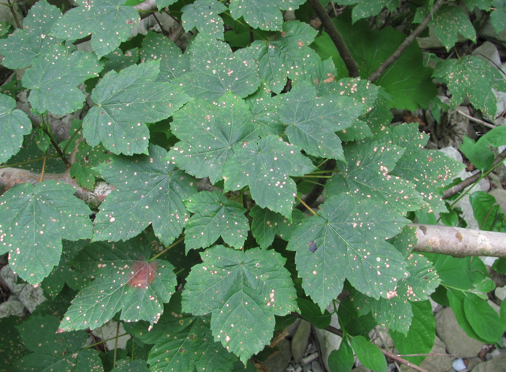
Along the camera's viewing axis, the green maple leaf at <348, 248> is 48.8cm out.
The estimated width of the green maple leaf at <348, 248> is 13.0cm.
